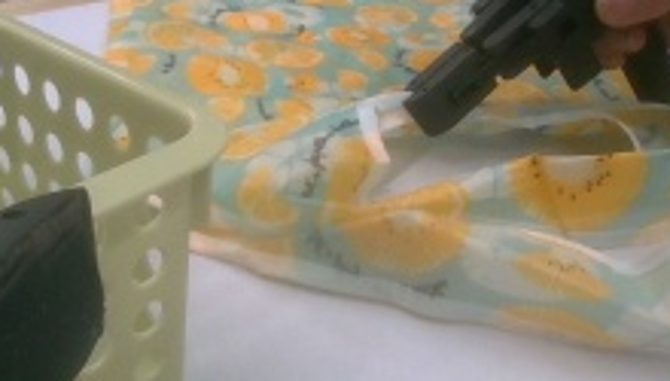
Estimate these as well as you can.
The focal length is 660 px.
Query: How much distance separates the camera from point x=193, y=333 in inches?
Result: Around 8.2 in
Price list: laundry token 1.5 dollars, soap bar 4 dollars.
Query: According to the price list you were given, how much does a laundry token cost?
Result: 1.5 dollars
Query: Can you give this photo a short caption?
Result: Tabletop scene from a gripper's view
Query: Can you tell how far the bag at x=543, y=205 is from the camera in inches?
Result: Around 8.6 in
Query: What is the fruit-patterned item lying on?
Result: A white surface
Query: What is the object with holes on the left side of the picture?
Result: It is a light green plastic basket.
Query: Does point x=236, y=364 appear closer to the camera than point x=50, y=300 in this picture?
Result: Nope
